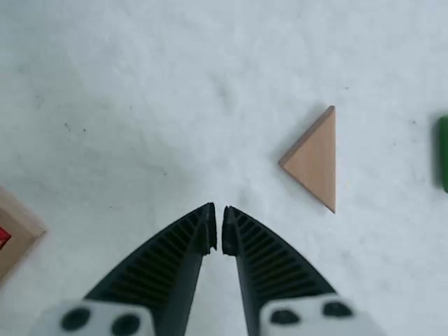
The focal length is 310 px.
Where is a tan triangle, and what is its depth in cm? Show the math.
Location: (316, 159)
Edges: (280, 159), (335, 159)
Size in the image = 335 − 280 = 55 px
Actual size ≈ 2.4 cm
Depth = focal length × actual size ÷ size in the image = 310 × 2.4 ÷ 55 = 13.5 cm
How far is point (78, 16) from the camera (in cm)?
13.6
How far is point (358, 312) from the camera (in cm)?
7.5
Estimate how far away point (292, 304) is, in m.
0.077
